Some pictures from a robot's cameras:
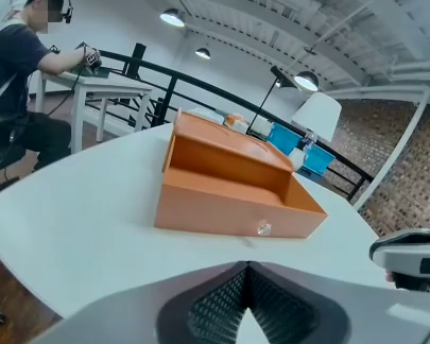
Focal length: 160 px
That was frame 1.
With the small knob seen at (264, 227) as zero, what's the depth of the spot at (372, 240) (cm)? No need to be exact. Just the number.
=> 13
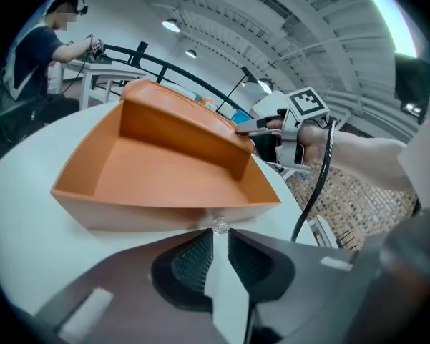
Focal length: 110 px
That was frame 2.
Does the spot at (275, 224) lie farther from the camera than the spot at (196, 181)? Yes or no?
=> Yes
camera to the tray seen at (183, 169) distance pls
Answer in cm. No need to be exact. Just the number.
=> 16
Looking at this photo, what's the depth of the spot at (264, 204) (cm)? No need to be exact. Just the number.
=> 12
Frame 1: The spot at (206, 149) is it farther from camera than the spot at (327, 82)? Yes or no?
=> No
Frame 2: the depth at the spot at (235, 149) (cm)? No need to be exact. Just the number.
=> 21
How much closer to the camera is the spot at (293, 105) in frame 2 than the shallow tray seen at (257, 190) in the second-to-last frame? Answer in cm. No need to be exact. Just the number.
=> 16
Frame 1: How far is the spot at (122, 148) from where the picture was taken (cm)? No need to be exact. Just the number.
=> 27
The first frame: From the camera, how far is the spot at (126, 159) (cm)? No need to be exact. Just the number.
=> 25
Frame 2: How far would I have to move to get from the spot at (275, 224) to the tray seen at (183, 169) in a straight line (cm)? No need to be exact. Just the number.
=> 23
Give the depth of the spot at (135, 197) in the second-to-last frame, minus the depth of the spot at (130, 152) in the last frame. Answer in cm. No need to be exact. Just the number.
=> 7
